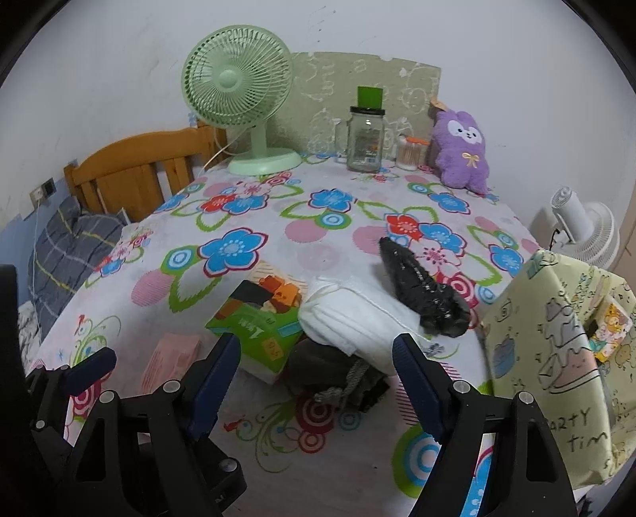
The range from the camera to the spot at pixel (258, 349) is 5.3 in.
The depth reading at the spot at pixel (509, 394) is 4.4 in.
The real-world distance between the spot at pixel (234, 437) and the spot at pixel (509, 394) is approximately 7.4 in.
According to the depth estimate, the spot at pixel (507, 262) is 10.3 in from the camera.
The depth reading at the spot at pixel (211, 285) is 9.2 in.
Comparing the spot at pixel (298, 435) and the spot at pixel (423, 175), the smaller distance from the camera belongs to the spot at pixel (298, 435).
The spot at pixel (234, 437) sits 5.1 in from the camera.
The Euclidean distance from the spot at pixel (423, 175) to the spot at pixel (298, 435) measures 21.6 in.
